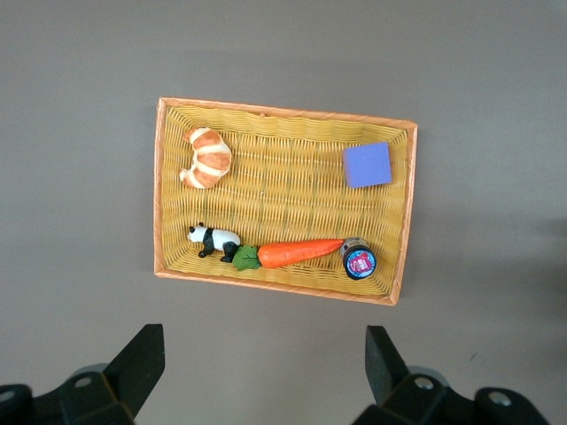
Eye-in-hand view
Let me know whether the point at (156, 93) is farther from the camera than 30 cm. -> Yep.
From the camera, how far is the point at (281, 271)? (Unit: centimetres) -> 57.6
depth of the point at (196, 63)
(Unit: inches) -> 22.4
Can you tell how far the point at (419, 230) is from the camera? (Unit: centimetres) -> 57.9
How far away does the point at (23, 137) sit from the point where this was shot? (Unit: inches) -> 23.7
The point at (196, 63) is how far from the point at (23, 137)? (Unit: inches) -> 13.3
